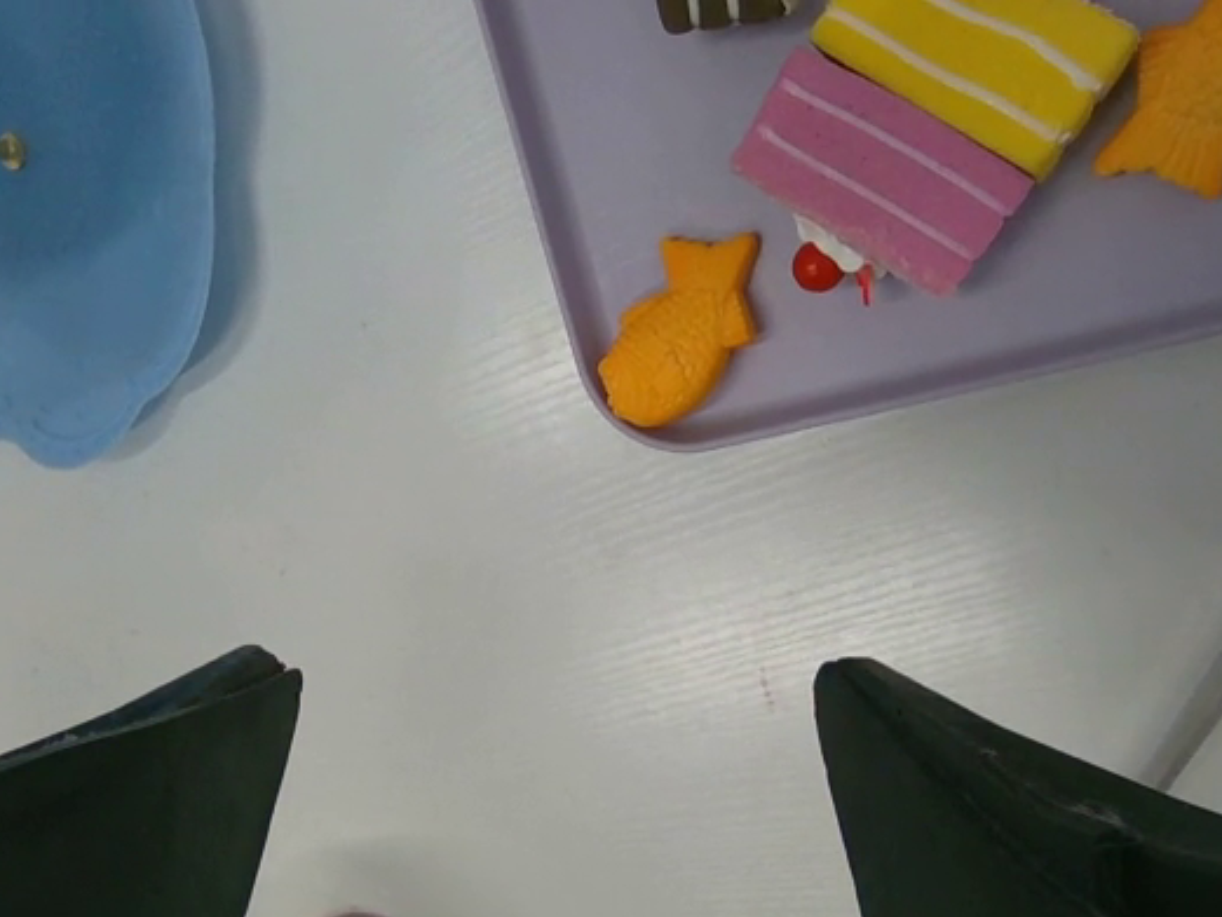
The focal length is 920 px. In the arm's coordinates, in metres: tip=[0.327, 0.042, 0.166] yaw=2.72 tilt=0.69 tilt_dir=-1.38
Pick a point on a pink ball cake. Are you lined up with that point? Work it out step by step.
Pink ball cake: pixel (864, 162)
Spot straight below the gripper: (777, 471)
Error right in the picture ≈ 0.022 m
Error up in the picture ≈ 0.085 m
Picture right, in the arm's axes = (cos(yaw), sin(yaw)) = (cos(2.72), sin(2.72)) = (-0.912, 0.409)
Picture up, in the arm's axes = (-sin(yaw), cos(yaw)) = (-0.409, -0.912)
Move = error right × picture right + error up × picture up = 0.022 × (-0.912, 0.409) + 0.085 × (-0.409, -0.912) = (-0.055, -0.069) m
Target = tip + move = (0.327, 0.042) + (-0.055, -0.069) = (0.272, -0.027) m
Length of the move = √((-0.055)² + (-0.069)²) = 0.088 m
Lined up (within 0.02 m)? 0.088 ≥ 0.02, so no
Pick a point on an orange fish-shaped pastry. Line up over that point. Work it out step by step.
Orange fish-shaped pastry: pixel (664, 362)
Spot straight below the gripper: (777, 471)
Error right in the picture ≈ -0.031 m
Error up in the picture ≈ 0.033 m
Picture right, in the arm's axes = (cos(yaw), sin(yaw)) = (cos(2.72), sin(2.72)) = (-0.912, 0.409)
Picture up, in the arm's axes = (-sin(yaw), cos(yaw)) = (-0.409, -0.912)
Move = error right × picture right + error up × picture up = -0.031 × (-0.912, 0.409) + 0.033 × (-0.409, -0.912) = (0.015, -0.043) m
Target = tip + move = (0.327, 0.042) + (0.015, -0.043) = (0.342, -0.001) m
Length of the move = √(0.015² + (-0.043)²) = 0.046 m
Already lined up (within 0.02 m)? 0.046 ≥ 0.02, so no
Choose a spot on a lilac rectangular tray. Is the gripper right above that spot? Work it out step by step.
Lilac rectangular tray: pixel (629, 113)
Spot straight below the gripper: (777, 471)
Error right in the picture ≈ -0.052 m
Error up in the picture ≈ 0.103 m
Picture right, in the arm's axes = (cos(yaw), sin(yaw)) = (cos(2.72), sin(2.72)) = (-0.912, 0.409)
Picture up, in the arm's axes = (-sin(yaw), cos(yaw)) = (-0.409, -0.912)
Move = error right × picture right + error up × picture up = -0.052 × (-0.912, 0.409) + 0.103 × (-0.409, -0.912) = (0.005, -0.115) m
Target = tip + move = (0.327, 0.042) + (0.005, -0.115) = (0.332, -0.073) m
Length of the move = √(0.005² + (-0.115)²) = 0.115 m
Lined up (within 0.02 m)? 0.115 ≥ 0.02, so no
